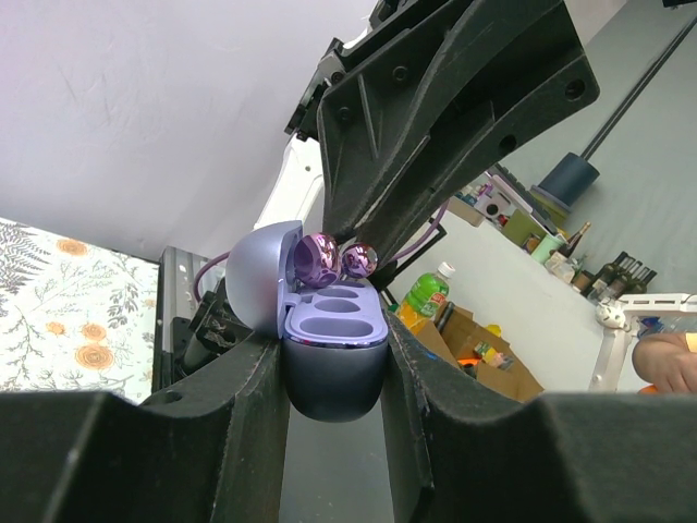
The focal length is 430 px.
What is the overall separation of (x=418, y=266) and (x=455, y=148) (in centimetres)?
225.3

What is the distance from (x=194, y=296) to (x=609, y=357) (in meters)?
0.772

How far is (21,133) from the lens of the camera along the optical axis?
576 millimetres

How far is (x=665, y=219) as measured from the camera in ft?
7.206

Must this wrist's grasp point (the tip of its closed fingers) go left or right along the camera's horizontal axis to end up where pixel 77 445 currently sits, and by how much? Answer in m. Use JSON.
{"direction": "left", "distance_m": 0.019}

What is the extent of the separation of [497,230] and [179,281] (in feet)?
7.239

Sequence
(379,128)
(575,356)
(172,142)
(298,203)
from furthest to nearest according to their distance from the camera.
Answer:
1. (575,356)
2. (172,142)
3. (298,203)
4. (379,128)

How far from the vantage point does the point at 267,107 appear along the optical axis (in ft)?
2.188

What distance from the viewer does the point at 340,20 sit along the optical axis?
2.082 ft

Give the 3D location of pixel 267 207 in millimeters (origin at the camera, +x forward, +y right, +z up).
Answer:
(492, -84, 67)

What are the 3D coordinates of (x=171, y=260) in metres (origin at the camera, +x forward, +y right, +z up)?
(0.714, -0.282, 0.008)

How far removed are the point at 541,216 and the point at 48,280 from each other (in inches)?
27.30

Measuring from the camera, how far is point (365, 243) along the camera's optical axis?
0.160 m

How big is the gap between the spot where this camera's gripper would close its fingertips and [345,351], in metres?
0.051

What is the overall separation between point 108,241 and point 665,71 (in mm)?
2951

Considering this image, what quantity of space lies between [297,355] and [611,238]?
2.721 metres

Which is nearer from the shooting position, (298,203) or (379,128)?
(379,128)

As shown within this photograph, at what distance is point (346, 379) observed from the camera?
0.101 meters

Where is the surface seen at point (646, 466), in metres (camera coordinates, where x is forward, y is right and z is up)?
(0.031, 0.022, -0.015)

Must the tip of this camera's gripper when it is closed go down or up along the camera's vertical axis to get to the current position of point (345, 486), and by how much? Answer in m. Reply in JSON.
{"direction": "down", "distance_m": 0.252}

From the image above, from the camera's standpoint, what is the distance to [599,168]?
2.482 meters

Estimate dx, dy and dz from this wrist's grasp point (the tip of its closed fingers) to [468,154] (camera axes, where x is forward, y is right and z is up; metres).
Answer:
(0.019, 0.052, 0.062)

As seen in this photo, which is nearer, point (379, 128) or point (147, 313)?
point (379, 128)

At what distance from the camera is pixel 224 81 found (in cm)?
62.5

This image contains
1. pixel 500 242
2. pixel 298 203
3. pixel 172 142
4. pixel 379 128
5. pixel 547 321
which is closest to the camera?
pixel 379 128

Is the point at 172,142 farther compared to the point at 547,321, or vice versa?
the point at 547,321

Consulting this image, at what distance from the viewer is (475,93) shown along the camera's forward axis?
17.2cm
